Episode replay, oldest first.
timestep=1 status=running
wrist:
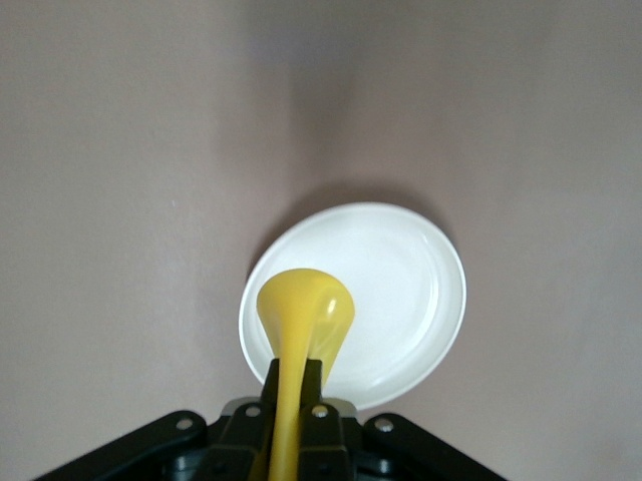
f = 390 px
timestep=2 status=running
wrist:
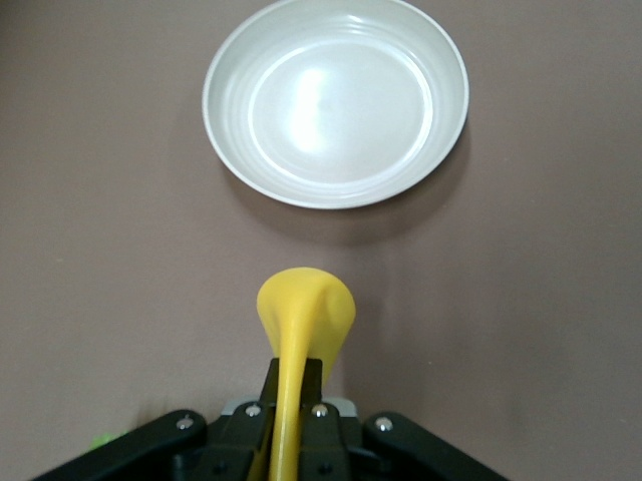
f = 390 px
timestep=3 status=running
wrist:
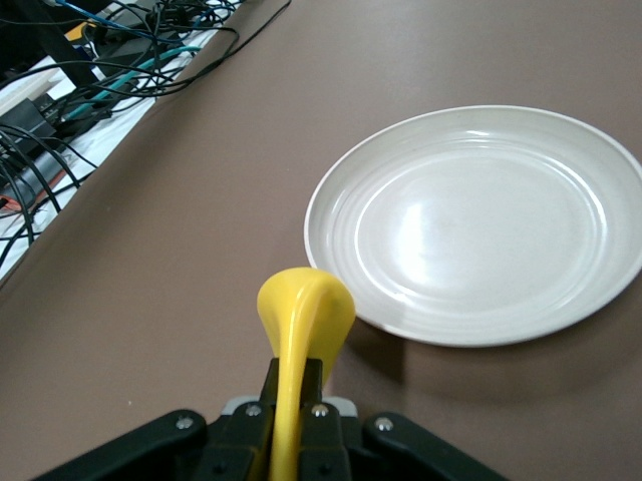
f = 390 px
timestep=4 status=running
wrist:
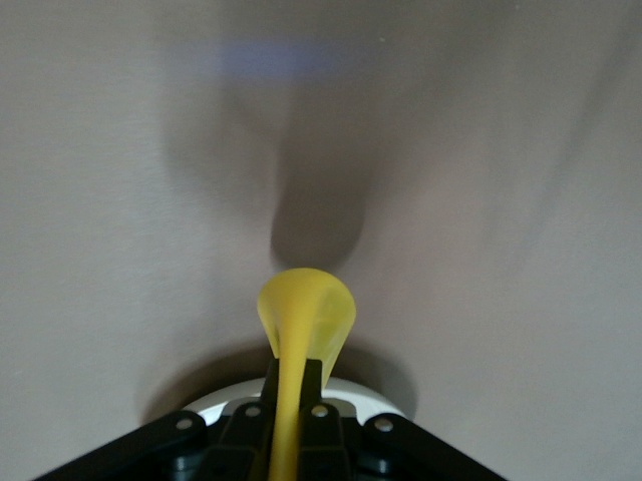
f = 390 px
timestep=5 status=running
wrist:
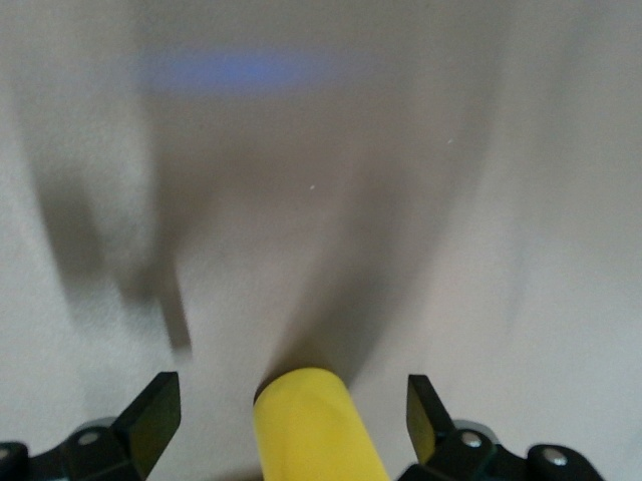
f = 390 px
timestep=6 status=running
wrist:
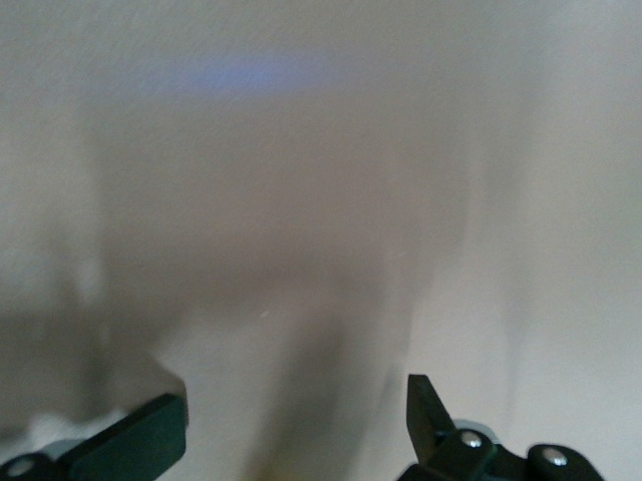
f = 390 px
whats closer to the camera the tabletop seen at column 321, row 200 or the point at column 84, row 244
point at column 84, row 244
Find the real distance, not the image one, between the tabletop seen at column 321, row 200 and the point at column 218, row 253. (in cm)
3.8
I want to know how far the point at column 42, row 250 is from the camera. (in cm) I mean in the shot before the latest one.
12.7
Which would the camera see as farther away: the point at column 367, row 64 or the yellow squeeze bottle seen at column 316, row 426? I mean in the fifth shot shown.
yellow squeeze bottle seen at column 316, row 426
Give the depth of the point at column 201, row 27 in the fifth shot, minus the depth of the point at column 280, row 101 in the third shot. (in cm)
-36.2
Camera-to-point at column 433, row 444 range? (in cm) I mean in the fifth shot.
11.4
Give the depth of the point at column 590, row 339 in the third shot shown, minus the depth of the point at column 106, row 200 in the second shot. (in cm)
-11.8
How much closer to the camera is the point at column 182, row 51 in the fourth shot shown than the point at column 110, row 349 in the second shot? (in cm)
12.2
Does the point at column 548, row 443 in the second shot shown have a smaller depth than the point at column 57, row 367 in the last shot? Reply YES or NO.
NO
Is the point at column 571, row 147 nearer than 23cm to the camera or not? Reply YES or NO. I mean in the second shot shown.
NO
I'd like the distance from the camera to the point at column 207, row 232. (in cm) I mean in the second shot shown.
29.2
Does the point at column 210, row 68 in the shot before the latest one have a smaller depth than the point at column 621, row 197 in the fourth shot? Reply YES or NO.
YES
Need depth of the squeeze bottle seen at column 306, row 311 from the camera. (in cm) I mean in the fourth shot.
14.8
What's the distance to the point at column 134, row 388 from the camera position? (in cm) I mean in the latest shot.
12.3
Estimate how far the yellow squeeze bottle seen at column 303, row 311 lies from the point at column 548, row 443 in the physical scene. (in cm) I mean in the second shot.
19.0
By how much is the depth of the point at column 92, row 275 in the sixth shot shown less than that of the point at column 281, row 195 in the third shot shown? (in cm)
23.8
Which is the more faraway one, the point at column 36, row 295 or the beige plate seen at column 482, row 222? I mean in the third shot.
point at column 36, row 295
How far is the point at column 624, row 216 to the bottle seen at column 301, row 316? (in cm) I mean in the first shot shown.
38.0
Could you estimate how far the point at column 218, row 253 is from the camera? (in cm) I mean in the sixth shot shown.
12.3
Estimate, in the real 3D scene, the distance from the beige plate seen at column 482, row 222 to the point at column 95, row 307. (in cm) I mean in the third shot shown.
31.4
